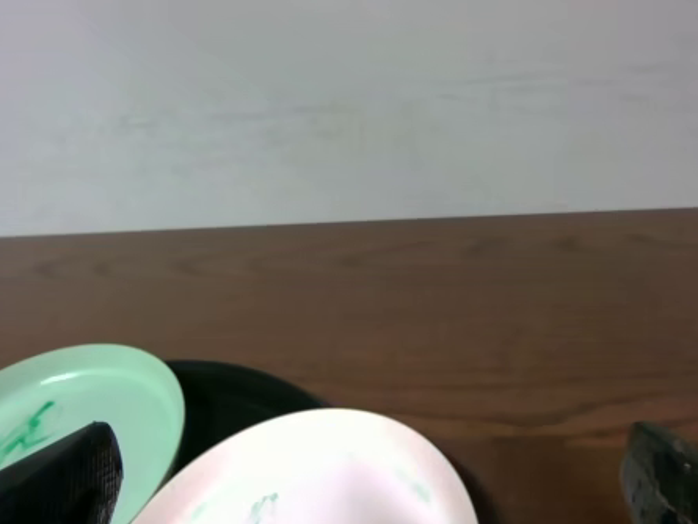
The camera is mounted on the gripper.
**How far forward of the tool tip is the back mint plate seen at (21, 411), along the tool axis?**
213 mm

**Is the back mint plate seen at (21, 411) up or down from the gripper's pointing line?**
down

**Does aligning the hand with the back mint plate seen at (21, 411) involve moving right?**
no

